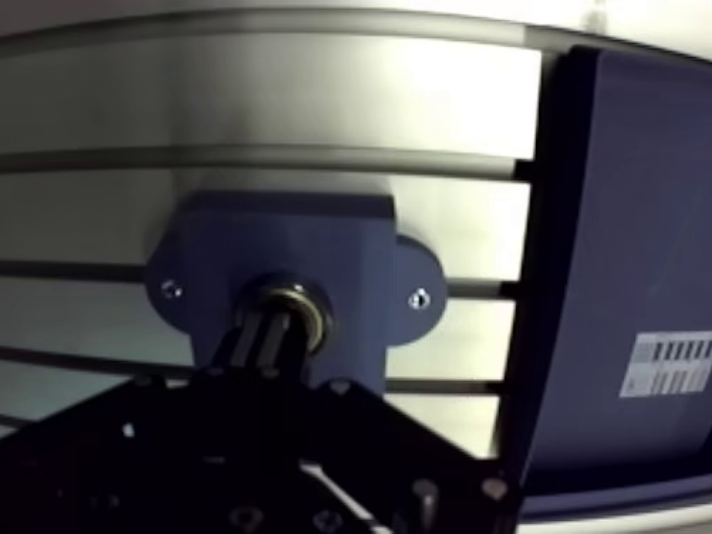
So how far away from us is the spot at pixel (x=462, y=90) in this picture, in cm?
about 18.0cm
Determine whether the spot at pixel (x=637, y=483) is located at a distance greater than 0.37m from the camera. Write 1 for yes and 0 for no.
0
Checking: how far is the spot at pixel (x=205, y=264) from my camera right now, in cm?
about 18.5cm
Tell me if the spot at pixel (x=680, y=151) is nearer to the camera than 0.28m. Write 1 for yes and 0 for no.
1
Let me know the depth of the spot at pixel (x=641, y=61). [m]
about 0.155m
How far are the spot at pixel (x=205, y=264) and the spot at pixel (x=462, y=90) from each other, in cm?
about 10.8cm
